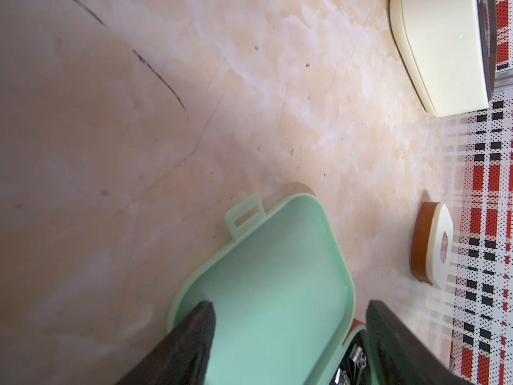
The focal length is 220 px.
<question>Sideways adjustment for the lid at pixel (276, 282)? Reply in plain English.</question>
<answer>Roughly 7 millimetres left for the lid at pixel (276, 282).</answer>
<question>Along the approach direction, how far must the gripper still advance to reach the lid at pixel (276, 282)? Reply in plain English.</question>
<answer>Close to 28 millimetres.</answer>
